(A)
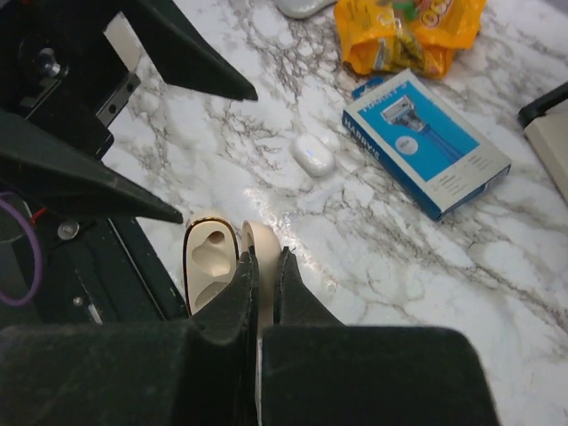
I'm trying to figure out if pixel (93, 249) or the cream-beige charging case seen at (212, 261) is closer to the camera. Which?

cream-beige charging case seen at (212, 261)

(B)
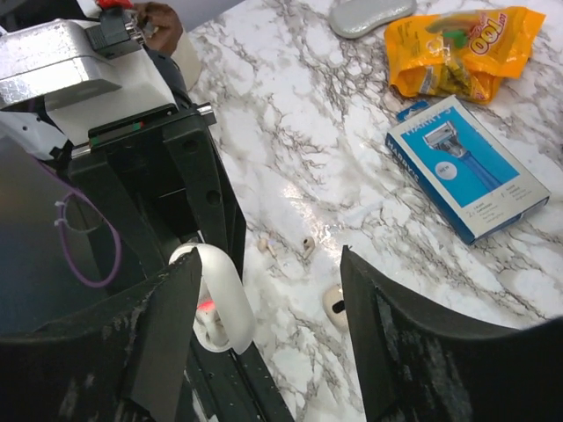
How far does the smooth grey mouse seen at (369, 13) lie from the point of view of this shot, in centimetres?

60.6

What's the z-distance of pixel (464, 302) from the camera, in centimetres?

42.4

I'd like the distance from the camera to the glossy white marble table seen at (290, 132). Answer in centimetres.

56.1

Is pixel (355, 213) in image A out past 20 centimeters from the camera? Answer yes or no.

Yes

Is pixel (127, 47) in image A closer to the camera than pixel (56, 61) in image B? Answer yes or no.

No

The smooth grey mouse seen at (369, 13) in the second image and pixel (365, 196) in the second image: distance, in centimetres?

34.9

